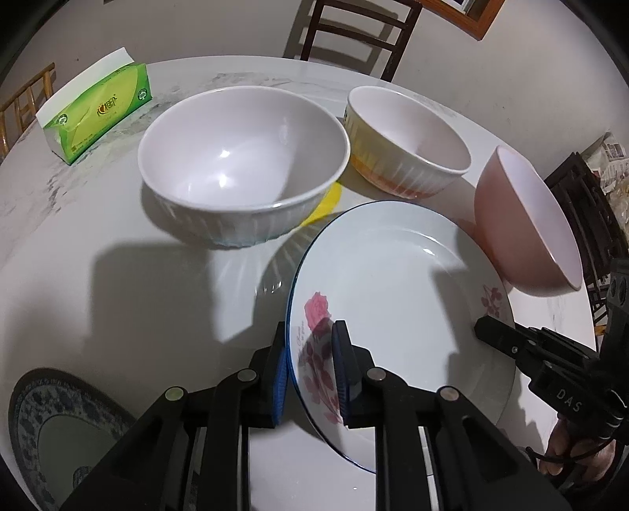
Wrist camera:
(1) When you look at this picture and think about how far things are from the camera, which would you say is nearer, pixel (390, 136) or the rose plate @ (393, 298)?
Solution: The rose plate @ (393, 298).
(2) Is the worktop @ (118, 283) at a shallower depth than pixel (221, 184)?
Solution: Yep.
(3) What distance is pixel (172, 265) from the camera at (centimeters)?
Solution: 13.3 centimeters.
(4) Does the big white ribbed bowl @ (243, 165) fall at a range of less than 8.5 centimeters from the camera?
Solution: Nope.
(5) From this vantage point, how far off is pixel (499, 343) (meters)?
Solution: 0.127 meters.
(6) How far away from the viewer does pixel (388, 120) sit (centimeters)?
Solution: 20.0 centimeters.
